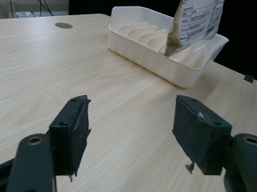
Input: Depth of the rack at x=156, y=60 from the viewer, in cm? Number only.
Output: 35.0
Input: Depth of the point at x=220, y=38 from the viewer, in cm? Number only.
Output: 39.0
Input: Depth of the point at x=230, y=94 from the viewer, in cm? Number only.
Output: 39.1
Input: Depth of the point at x=189, y=125 from the viewer, in cm? Number only.
Output: 8.7
Input: Depth of the point at x=235, y=156 from the viewer, in cm? Number only.
Output: 6.4
Input: Depth of the point at x=205, y=42 from the viewer, in cm? Number only.
Output: 40.7
Input: What's the z-distance of the point at x=122, y=22 from the camera, in cm? Number only.
Output: 42.7
Input: How far does the camera sit from the point at x=64, y=57, in cm? Number only.
Output: 34.6
